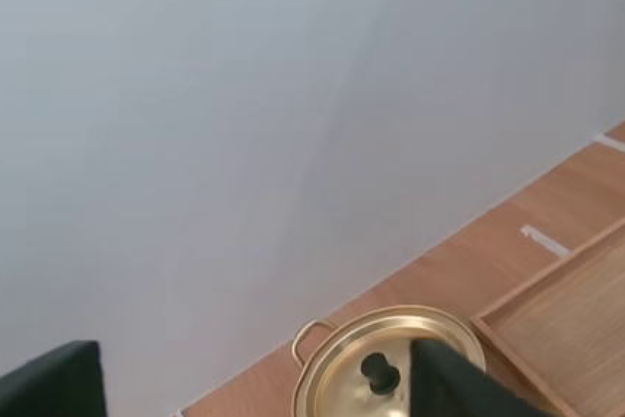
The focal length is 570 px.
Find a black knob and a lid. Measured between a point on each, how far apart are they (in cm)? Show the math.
Black knob: pixel (382, 375), depth ~ 45.4 cm
Lid: pixel (353, 390), depth ~ 47.9 cm
Difference in the image plane ~ 2.9 cm
Depth difference = 47.9 - 45.4 = 2.5 cm
Total distance = sqrt(difference in the image plane**2 + depth difference**2) = sqrt(2.9**2 + 2.5**2) = 3.8 cm
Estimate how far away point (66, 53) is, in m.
0.469
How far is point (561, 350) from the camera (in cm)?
49.6
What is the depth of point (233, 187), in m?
0.571
